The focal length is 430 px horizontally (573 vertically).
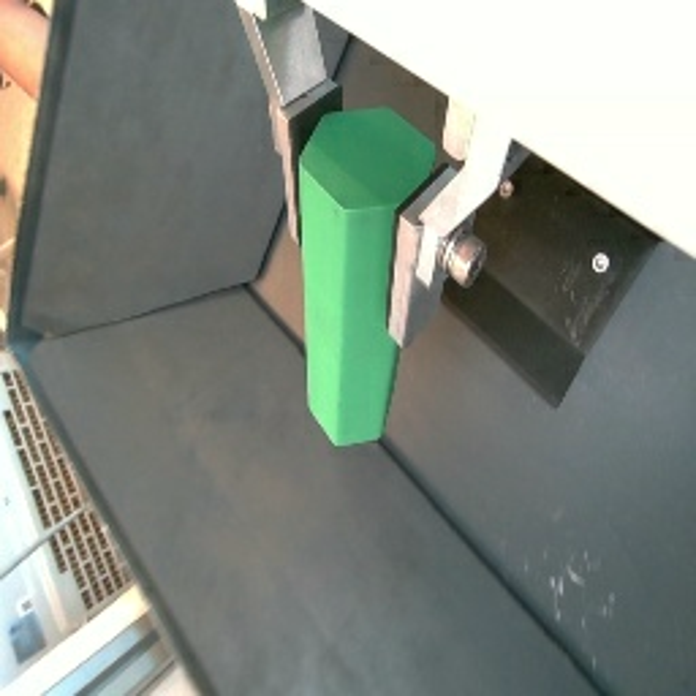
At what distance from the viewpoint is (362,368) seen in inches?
6.31

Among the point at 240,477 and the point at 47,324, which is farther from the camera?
the point at 47,324

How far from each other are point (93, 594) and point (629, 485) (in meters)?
0.816

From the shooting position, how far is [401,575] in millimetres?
347

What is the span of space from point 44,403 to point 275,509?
0.244 m

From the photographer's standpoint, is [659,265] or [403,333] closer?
[403,333]

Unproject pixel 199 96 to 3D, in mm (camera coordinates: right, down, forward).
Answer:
(-124, -166, 371)

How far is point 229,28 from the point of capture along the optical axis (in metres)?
0.353

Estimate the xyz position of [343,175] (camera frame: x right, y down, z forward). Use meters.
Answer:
(0.001, -0.037, 0.121)

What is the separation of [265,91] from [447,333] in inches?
8.91

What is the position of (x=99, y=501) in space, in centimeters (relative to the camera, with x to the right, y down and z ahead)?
(-21.3, 10.2, 37.3)

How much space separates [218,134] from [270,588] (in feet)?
0.990

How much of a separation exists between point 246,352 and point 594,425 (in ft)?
1.008

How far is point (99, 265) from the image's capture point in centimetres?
41.9

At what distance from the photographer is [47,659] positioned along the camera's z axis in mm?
362

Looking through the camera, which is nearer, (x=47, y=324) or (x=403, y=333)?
(x=403, y=333)

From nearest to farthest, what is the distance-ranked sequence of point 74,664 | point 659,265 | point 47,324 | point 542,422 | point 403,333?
point 403,333
point 659,265
point 542,422
point 74,664
point 47,324

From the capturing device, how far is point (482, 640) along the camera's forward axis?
12.91 inches

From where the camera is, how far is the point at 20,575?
2.287 feet

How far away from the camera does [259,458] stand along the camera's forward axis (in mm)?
386

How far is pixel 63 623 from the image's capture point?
0.705 meters

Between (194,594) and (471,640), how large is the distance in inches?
8.80

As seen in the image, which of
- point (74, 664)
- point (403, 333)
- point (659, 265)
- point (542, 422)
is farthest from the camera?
point (74, 664)
